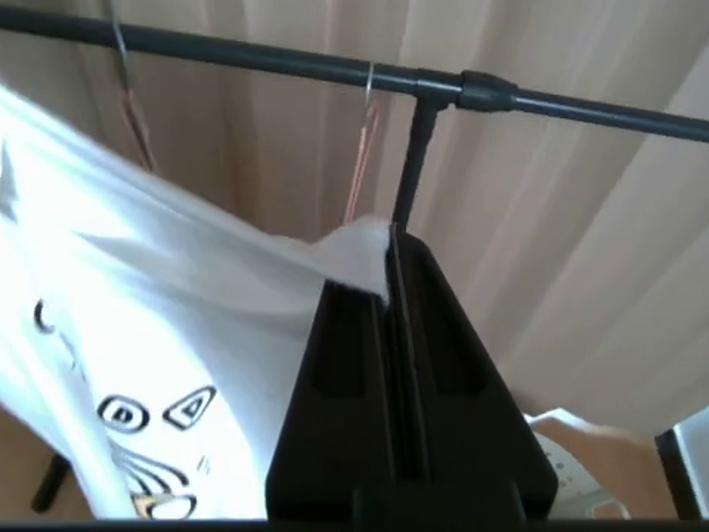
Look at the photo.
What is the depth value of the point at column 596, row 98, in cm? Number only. 68.7
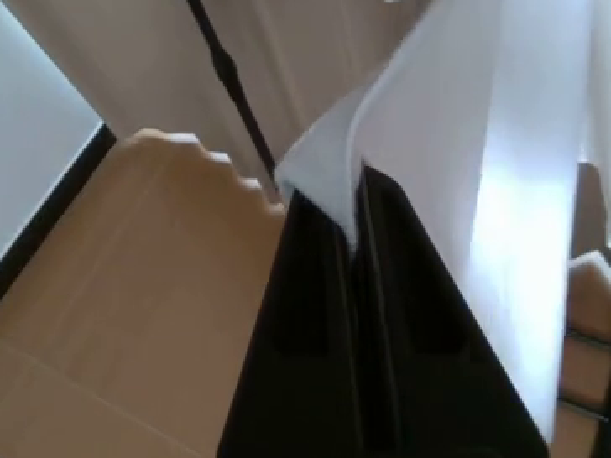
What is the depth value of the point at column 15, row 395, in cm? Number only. 162.9
